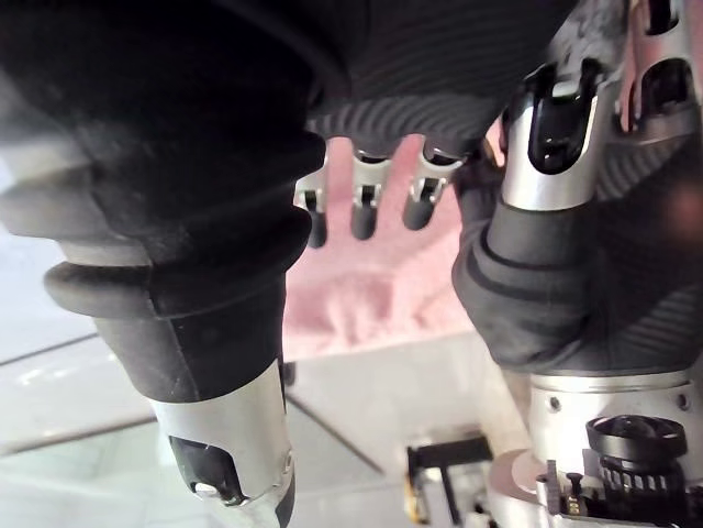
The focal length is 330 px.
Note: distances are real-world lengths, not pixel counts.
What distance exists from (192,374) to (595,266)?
158 mm

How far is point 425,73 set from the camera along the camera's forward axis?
0.06 meters

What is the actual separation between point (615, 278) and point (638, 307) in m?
0.02

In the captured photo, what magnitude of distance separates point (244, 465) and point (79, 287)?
5.6cm

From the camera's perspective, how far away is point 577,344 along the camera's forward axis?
0.16m

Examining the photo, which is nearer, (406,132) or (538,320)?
(406,132)

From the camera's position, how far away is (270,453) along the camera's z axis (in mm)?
84

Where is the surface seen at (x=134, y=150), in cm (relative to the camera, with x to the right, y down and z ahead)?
(-2.3, -1.4, 3.8)

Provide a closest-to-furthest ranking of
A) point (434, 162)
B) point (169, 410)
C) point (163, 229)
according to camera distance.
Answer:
1. point (163, 229)
2. point (169, 410)
3. point (434, 162)

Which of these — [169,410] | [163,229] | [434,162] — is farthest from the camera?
[434,162]

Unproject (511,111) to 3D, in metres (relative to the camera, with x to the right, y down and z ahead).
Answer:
(0.056, -0.055, 0.110)

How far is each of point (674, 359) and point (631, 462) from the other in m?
0.05

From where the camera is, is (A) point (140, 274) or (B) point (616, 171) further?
(B) point (616, 171)

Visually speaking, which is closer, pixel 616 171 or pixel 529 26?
pixel 529 26

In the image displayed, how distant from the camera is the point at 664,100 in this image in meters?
0.14

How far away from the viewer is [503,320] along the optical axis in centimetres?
15.1

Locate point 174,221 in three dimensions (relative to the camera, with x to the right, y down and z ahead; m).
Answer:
(-0.023, -0.008, 0.046)

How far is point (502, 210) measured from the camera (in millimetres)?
136

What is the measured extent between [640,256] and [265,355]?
0.565 ft

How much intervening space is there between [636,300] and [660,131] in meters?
0.07

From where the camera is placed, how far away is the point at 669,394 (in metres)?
0.15

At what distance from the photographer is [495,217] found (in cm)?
14.2

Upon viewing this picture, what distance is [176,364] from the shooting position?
0.06m
